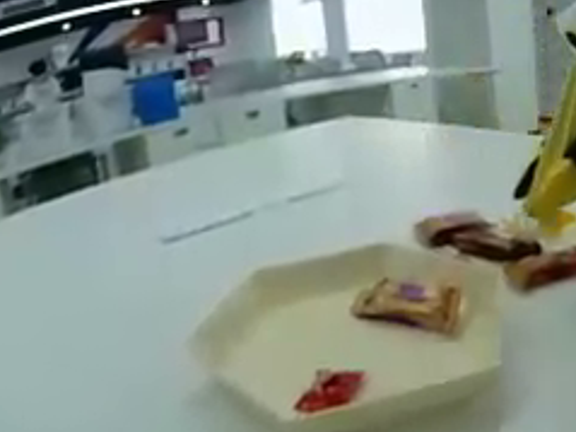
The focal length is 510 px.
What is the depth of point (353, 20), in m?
5.219
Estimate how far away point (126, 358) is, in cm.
36.9
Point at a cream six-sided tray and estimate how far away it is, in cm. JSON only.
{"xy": [273, 319], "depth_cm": 39.1}
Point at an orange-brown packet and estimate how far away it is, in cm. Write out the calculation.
Pixel: (410, 305)
Edges: (362, 293), (464, 313)
Apparent span = √((464 - 362)² + (313 - 293)²) = 104 px
Real span ≈ 7.9 cm
Depth = focal length · real span / apparent span = 510 · 7.9 / 104 = 38.7 cm
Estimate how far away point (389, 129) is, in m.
1.166
